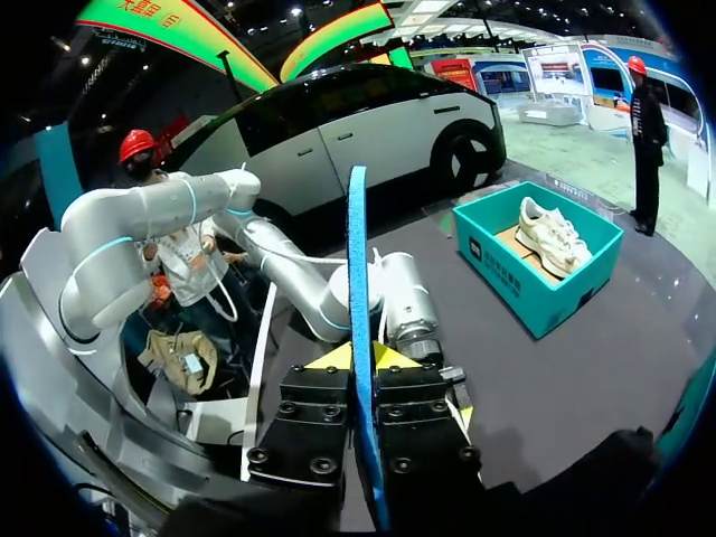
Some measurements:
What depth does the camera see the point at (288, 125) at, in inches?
82.3

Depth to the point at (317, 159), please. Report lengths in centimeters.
224.0

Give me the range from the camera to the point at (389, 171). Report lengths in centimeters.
242.9

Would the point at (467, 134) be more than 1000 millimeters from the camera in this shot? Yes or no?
Yes.

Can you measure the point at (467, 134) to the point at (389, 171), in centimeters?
106.7

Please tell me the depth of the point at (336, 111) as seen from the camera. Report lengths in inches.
83.1

